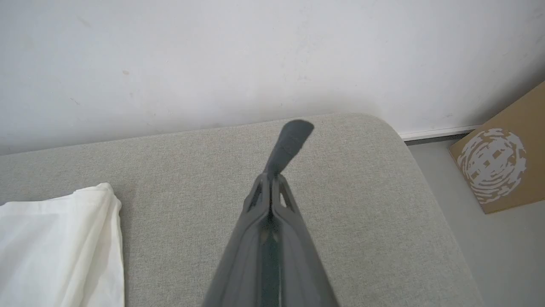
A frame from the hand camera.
Between the brown cardboard box at pixel <498, 166> and the pale grey floor at pixel <489, 255>, what's the distance? Measure in cm. Answer: roughly 24.5 cm
Work out how far the white skirting strip at pixel <438, 133> is from the camera's viewpoint. Measure in cm. Answer: The white skirting strip at pixel <438, 133> sits about 66.5 cm away.
Looking at this photo, what's the depth of the brown cardboard box at pixel <498, 166>? Measure in cm. Answer: About 55.5 cm.
The pale grey floor at pixel <489, 255> — depth? Measure in cm. Answer: Estimated at 54.2 cm.
